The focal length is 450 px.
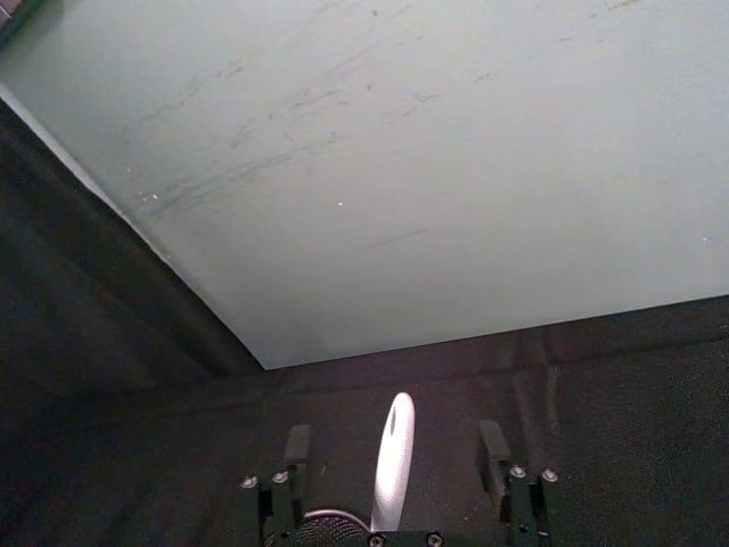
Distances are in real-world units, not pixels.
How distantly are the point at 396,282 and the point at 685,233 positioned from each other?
0.420 m

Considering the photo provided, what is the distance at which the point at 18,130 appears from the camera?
2.380ft

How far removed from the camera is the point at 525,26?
19.25 inches

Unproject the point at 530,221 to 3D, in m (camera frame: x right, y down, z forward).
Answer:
(0.238, -0.076, 0.640)

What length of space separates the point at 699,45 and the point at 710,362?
0.369 m

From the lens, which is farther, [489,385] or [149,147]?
[149,147]

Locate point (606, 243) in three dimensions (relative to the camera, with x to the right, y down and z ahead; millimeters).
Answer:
(345, -44, 634)

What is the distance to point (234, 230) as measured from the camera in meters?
0.796

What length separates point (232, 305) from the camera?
0.934 meters

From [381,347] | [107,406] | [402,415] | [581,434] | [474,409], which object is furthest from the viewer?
[381,347]

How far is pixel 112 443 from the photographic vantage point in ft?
1.878

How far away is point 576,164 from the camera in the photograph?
0.572 metres

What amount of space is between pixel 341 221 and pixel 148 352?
0.497 m

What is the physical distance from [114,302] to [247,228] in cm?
31.3

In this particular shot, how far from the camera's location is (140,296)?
0.864m

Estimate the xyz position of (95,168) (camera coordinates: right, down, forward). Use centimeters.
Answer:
(-47.3, -18.8, 78.4)

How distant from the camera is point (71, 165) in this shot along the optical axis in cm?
77.7

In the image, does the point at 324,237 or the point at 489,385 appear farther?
the point at 324,237

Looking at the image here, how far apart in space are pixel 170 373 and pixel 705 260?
956 millimetres

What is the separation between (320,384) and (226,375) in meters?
0.594

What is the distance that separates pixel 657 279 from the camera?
2.137ft

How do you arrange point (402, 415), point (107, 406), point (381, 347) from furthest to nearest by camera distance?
point (381, 347), point (107, 406), point (402, 415)

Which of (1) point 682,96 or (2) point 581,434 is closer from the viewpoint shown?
(2) point 581,434
